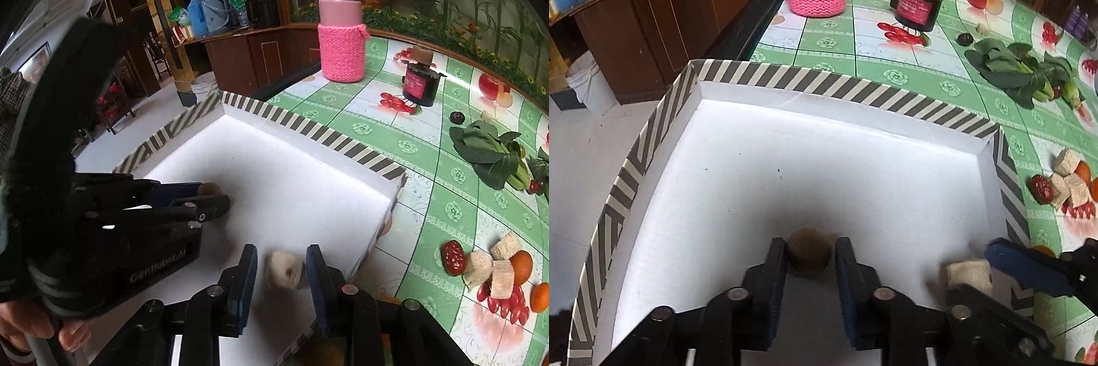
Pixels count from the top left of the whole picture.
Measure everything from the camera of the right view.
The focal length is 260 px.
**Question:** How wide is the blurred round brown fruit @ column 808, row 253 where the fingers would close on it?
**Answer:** 2.1 cm.

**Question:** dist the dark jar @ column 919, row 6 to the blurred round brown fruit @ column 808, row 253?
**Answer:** 31.8 cm.

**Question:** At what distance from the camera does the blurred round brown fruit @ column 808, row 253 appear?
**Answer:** 11.1 cm.

